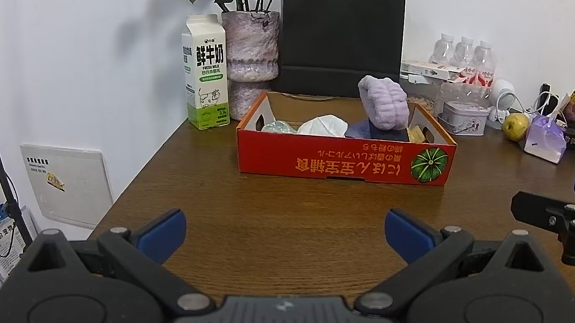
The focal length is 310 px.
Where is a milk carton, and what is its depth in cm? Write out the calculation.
Position in the image: (204, 54)
Endpoints: (184, 73), (226, 71)
Span in pixels = sqrt((226 - 184)^2 + (73 - 71)^2) = 42 px
Real span ≈ 8.7 cm
Depth = focal length * real span / span in pixels = 310 * 8.7 / 42 = 64.2 cm
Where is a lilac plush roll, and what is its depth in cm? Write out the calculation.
Position in the image: (383, 98)
Endpoints: (363, 106), (406, 98)
Span in pixels = sqrt((406 - 363)^2 + (106 - 98)^2) = 44 px
Real span ≈ 6.5 cm
Depth = focal length * real span / span in pixels = 310 * 6.5 / 44 = 45.8 cm
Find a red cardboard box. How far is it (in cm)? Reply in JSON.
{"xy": [281, 154], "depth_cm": 45.0}
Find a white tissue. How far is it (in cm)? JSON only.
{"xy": [323, 126], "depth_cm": 50.1}
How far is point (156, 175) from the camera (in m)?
0.452
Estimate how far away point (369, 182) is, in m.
0.452
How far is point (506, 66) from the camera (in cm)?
71.9
